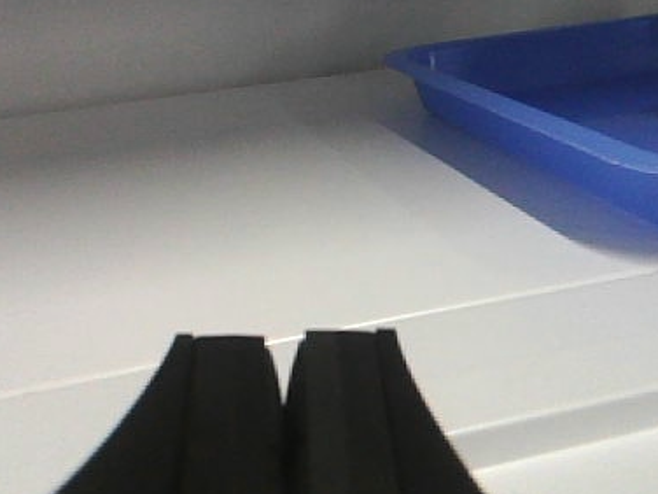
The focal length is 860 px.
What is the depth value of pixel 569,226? about 12.0 in
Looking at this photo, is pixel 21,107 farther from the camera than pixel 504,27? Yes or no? no
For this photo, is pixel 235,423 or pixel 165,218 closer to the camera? pixel 235,423
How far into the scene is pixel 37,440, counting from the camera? about 8.2 in
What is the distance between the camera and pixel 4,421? about 8.5 in
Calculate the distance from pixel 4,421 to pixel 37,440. about 0.6 in
